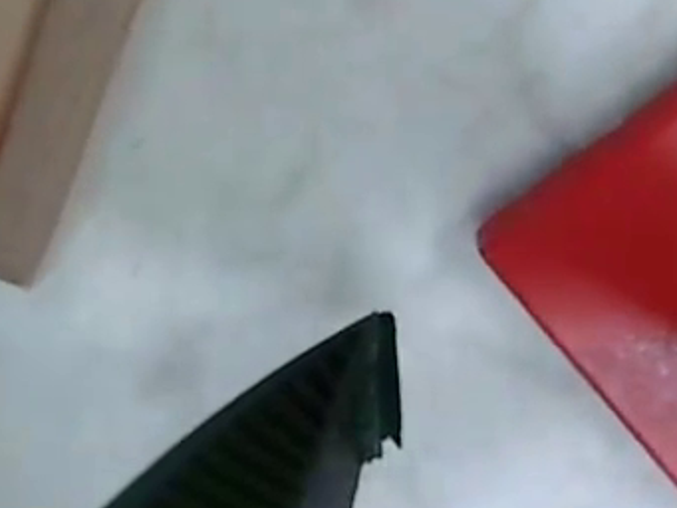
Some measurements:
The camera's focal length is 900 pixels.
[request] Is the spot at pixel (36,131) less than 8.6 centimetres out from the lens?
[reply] No
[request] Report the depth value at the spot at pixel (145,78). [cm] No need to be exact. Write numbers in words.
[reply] Thirteen centimetres
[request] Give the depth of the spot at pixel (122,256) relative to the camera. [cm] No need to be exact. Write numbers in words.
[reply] Fourteen centimetres
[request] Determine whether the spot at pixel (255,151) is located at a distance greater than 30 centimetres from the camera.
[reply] No
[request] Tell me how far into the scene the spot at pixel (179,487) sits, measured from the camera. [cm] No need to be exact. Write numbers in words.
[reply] Ten centimetres
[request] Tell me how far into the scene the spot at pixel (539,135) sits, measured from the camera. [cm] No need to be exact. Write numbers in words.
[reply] Thirteen centimetres
